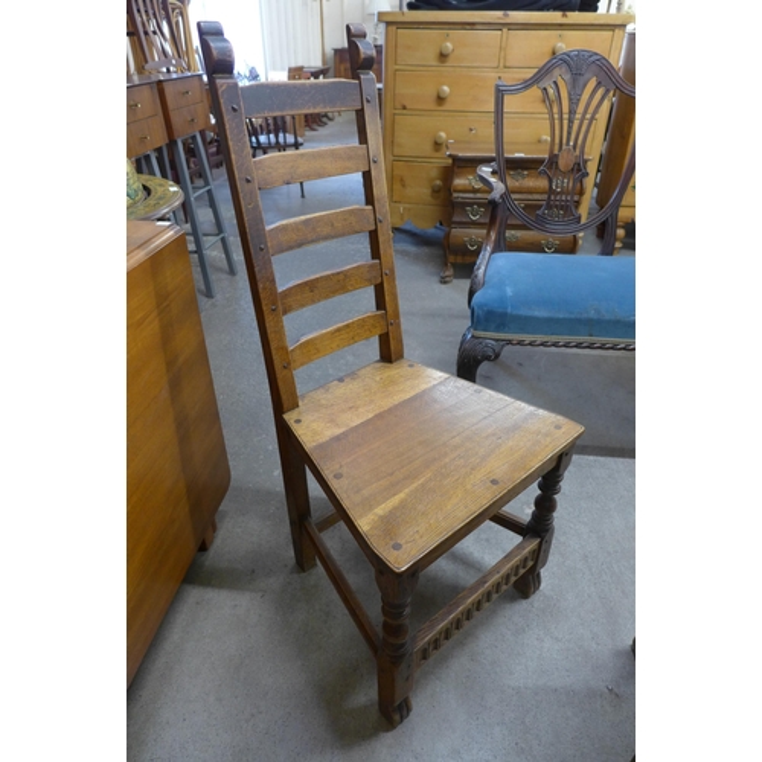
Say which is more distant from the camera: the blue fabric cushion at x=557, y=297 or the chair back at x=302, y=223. the blue fabric cushion
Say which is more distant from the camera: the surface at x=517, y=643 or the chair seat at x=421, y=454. the surface at x=517, y=643
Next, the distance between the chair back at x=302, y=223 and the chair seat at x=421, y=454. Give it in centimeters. 44.9 centimeters
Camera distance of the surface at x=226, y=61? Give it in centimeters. 90.0 centimeters
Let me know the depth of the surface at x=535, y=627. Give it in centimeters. 121.2 centimeters
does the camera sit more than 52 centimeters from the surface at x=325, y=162 yes
